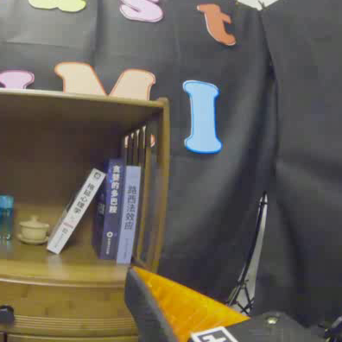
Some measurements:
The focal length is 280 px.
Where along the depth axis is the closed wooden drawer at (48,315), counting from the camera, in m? Close to 0.418 metres.
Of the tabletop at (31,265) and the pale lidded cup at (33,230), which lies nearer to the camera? The tabletop, by the look of it.
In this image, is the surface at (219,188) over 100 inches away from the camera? No.
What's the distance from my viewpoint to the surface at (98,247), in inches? The surface at (98,247) sits about 25.3 inches away.
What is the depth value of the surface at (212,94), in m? That's 1.084 metres.
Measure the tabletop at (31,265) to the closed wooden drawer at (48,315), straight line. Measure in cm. Estimated: 13.4 centimetres.
